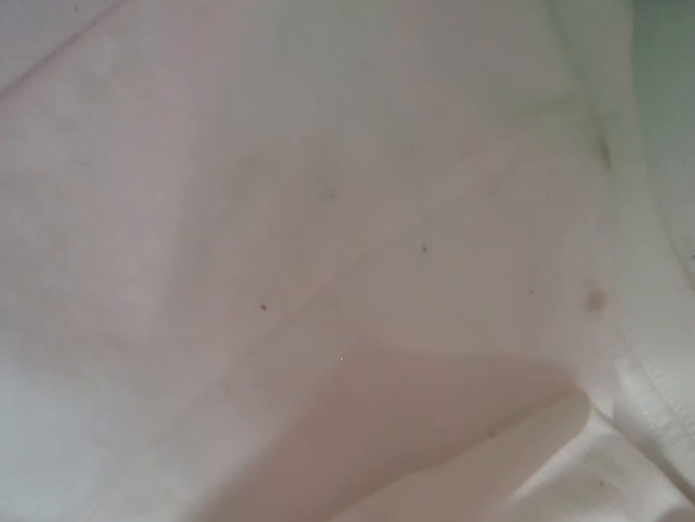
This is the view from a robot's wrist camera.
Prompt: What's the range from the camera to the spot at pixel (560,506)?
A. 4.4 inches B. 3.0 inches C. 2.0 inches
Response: A

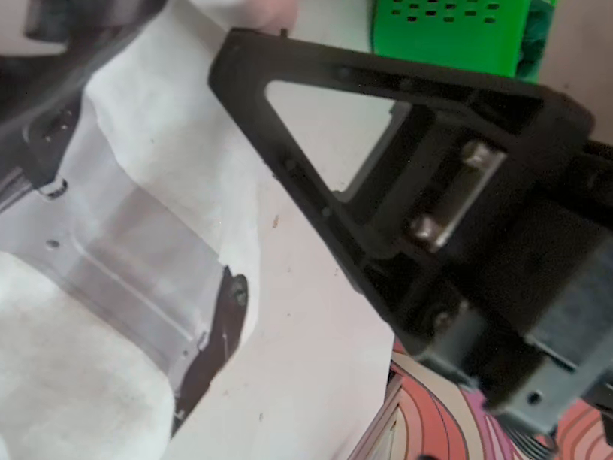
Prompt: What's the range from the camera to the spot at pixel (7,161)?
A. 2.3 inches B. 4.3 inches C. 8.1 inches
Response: B

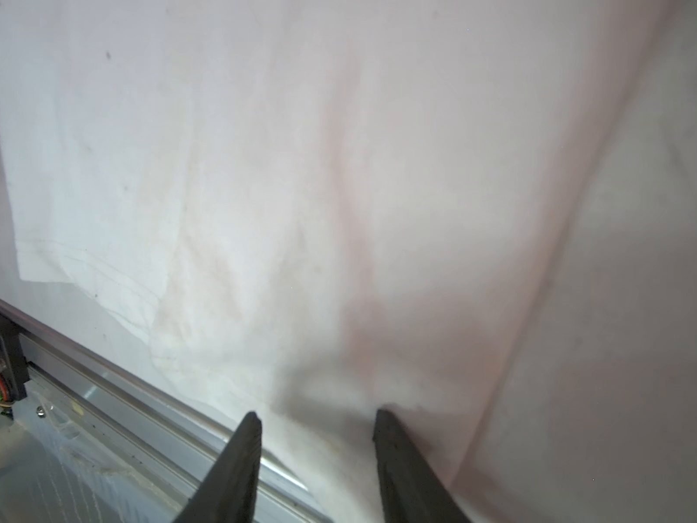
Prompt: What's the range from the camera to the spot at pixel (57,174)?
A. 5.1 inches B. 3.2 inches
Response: A

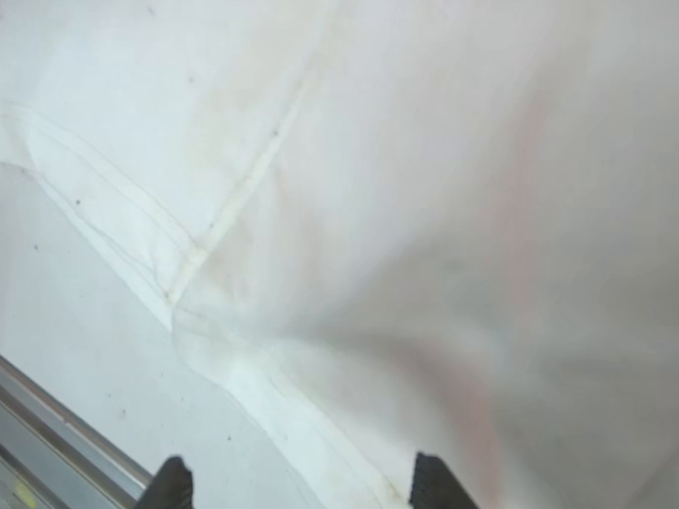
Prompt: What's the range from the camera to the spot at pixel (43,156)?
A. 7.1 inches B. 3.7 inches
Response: A

